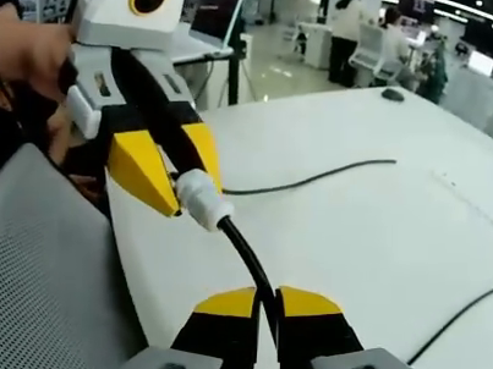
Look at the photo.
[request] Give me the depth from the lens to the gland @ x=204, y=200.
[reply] 0.117 meters.
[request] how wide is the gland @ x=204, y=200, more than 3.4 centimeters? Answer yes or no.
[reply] No.
